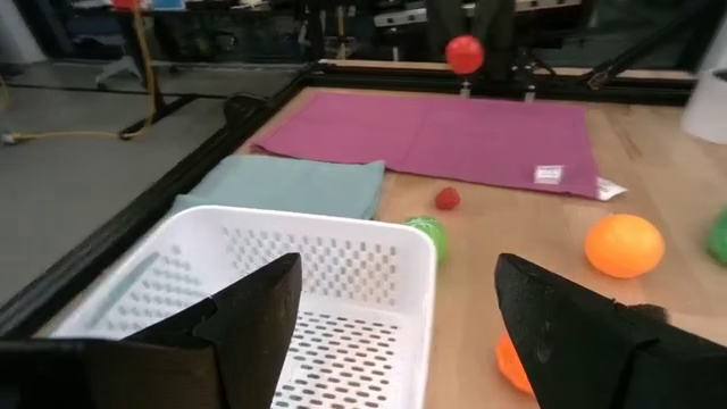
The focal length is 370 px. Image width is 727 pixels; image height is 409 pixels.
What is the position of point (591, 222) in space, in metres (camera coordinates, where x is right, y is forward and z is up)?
(0.231, 0.375, -0.014)

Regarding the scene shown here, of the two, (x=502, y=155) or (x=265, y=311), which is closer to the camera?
(x=265, y=311)

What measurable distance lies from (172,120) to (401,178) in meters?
2.75

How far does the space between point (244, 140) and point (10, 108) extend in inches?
152.14

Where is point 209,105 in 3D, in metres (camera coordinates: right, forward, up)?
(-1.246, 2.896, 0.816)

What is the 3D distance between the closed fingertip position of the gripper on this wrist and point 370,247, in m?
0.16

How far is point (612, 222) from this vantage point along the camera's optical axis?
1.007 ft

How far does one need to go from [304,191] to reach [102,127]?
116.37 inches

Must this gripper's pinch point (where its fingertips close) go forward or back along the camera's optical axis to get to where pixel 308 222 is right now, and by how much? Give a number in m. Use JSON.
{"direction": "forward", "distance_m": 0.156}

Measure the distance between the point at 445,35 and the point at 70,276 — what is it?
386mm

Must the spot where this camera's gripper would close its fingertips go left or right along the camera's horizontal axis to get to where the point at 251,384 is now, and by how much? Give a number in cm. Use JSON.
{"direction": "left", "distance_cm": 3.3}

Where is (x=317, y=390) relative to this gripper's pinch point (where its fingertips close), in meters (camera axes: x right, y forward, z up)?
(-0.044, 0.138, -0.104)

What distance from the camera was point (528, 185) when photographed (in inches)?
16.74

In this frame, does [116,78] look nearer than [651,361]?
No

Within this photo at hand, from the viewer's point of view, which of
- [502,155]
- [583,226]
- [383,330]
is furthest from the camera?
[502,155]

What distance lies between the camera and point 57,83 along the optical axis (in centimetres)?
349.7

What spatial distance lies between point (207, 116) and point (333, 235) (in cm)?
279.8

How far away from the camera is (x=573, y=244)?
0.35 metres

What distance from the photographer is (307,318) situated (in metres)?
0.29

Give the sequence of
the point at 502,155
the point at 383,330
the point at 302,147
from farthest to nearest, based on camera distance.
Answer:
the point at 302,147
the point at 502,155
the point at 383,330

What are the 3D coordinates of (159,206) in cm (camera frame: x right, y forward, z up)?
(-23.1, 40.7, 0.2)

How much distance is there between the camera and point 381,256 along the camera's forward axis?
10.51 inches

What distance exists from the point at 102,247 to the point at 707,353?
16.78 inches

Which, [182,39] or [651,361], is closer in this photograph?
[651,361]

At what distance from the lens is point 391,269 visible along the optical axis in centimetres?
27.2

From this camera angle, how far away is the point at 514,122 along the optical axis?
0.55 metres

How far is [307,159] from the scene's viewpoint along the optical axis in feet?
1.62
